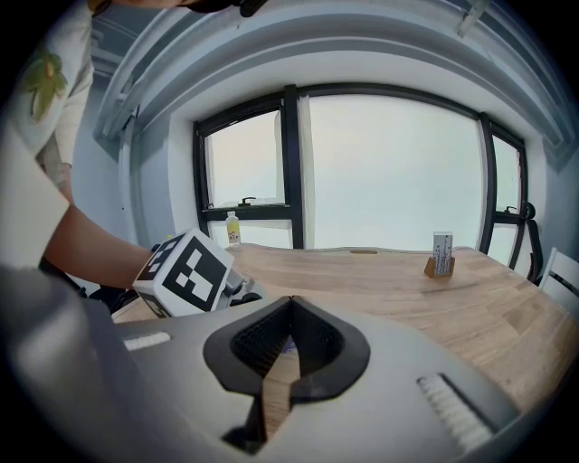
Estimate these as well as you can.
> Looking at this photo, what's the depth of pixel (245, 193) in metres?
1.04 m.
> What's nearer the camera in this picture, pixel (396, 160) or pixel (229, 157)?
Pixel (396, 160).
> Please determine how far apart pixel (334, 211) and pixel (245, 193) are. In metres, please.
0.69 m.
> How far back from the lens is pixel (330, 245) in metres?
0.97 m.
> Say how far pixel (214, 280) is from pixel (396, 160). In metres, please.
1.08 m.
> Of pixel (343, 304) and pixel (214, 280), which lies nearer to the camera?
Pixel (214, 280).
